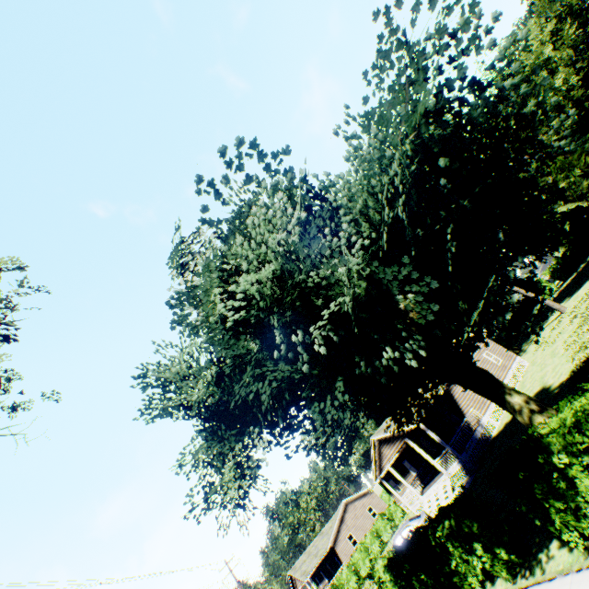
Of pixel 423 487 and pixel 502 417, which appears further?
pixel 423 487

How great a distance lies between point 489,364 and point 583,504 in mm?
24971

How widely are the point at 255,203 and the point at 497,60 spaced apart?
573 centimetres

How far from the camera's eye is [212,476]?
8.39 meters

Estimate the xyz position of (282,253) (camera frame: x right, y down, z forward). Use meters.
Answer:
(-0.29, -0.95, 6.86)

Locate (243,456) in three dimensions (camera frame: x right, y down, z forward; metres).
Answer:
(-1.41, 4.49, 8.13)

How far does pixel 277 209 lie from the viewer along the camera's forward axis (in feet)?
23.2

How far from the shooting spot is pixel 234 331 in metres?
9.13

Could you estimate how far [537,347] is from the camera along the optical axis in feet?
102

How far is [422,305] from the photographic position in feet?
16.7

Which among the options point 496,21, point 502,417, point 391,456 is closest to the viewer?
point 496,21

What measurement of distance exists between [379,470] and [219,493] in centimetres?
2539

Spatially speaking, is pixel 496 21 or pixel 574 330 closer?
pixel 496 21

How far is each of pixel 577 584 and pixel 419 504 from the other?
2364 cm

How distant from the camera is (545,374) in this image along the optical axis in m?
20.7

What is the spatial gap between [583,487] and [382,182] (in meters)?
7.65

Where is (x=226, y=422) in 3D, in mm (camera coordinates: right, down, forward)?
(-2042, 3876, 8891)

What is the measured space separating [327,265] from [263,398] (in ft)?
11.0

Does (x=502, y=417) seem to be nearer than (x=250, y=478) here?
No

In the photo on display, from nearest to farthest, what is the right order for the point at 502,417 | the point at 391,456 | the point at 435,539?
the point at 435,539 → the point at 502,417 → the point at 391,456

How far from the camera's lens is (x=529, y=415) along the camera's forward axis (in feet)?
26.7

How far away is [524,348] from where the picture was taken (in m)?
39.6

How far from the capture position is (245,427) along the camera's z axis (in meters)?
8.69
